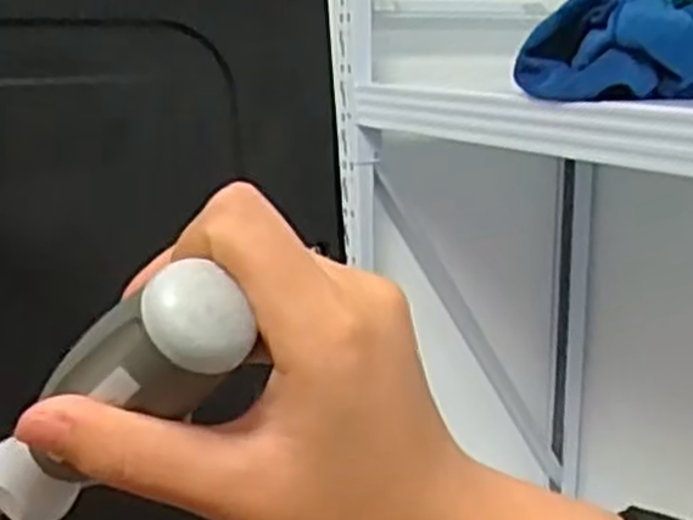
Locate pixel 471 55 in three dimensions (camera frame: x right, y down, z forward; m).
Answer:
(0.190, -0.309, 1.373)

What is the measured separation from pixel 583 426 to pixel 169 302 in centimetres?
141.2

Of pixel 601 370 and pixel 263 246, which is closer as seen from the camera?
pixel 263 246

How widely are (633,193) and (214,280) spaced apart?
125.4 centimetres

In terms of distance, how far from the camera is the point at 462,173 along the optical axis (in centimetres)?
146.2

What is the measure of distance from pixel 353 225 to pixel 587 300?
19.26 inches

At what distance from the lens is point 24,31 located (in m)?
0.363

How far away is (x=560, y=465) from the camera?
4.975 ft

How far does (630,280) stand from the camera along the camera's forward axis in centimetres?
143.1

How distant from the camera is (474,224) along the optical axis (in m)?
1.483

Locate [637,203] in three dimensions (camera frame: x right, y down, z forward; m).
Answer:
(0.446, -0.086, 1.368)

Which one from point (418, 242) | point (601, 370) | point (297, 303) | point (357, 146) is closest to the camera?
point (297, 303)

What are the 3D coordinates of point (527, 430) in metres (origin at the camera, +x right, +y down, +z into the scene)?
(0.307, 0.288, 1.513)

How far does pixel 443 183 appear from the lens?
147.1 cm

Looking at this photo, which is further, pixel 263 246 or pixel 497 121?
pixel 497 121

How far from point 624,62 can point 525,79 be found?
0.113 meters

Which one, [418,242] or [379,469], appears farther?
[418,242]

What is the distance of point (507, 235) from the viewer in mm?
1480

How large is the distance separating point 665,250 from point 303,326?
126.0cm

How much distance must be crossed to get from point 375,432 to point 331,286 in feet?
0.116

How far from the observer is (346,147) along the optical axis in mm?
1186

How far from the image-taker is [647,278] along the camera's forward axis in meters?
1.411

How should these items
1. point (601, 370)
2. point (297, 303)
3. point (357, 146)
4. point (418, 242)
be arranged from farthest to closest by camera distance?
point (601, 370) → point (418, 242) → point (357, 146) → point (297, 303)
